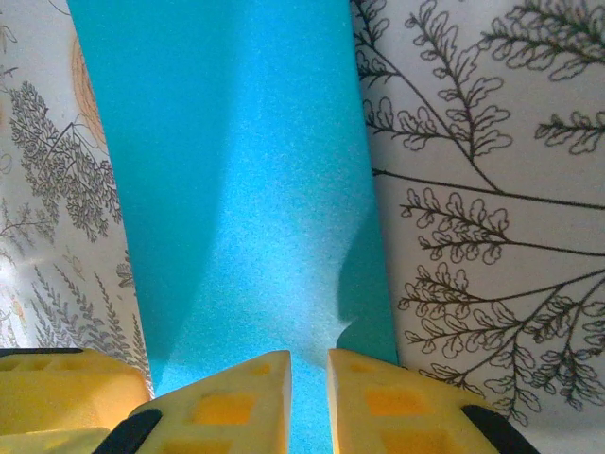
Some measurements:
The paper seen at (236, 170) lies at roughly 4 inches from the camera.
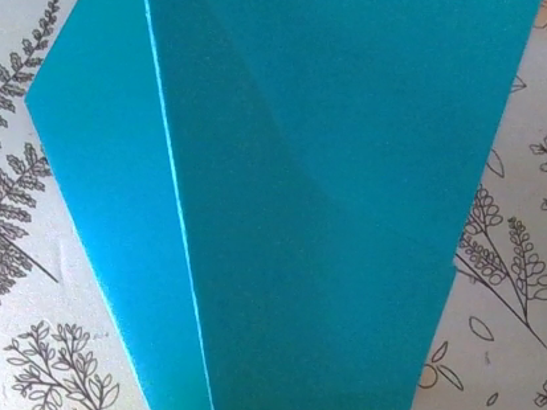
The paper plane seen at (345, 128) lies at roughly 4 inches from the camera.
